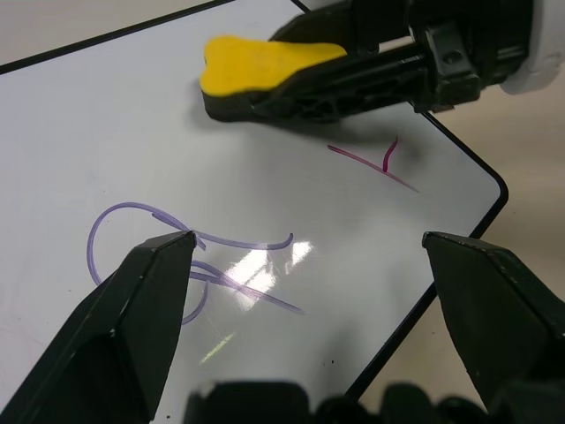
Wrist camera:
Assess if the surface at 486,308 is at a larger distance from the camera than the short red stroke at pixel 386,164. No
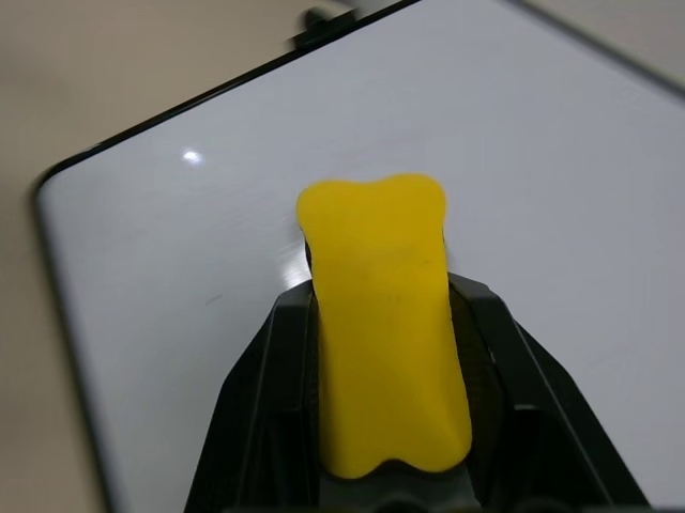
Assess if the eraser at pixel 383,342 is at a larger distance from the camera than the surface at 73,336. No
